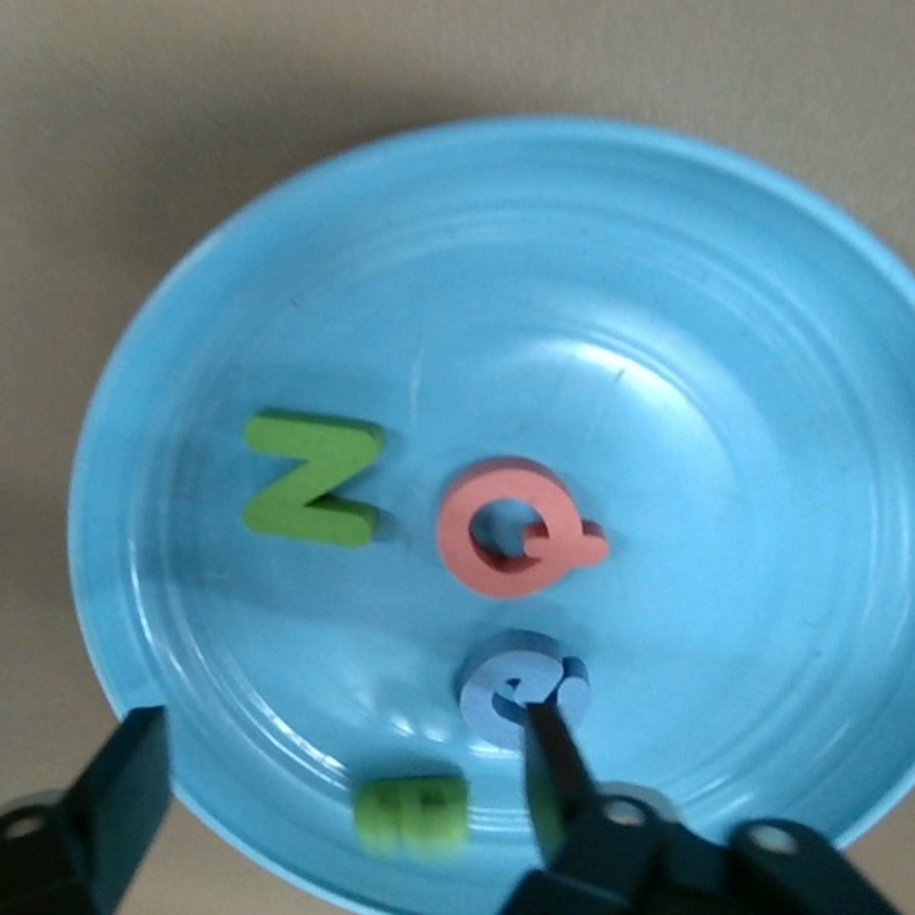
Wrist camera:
In tool terms, how much left/right and up/down until the tool tip points at the blue plate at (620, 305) (millimetres)? A rough figure will do. Answer: Right 58mm and up 92mm.
Distance of the blue plate from the lens (millimetres)? A rough figure will do. Answer: 152mm.
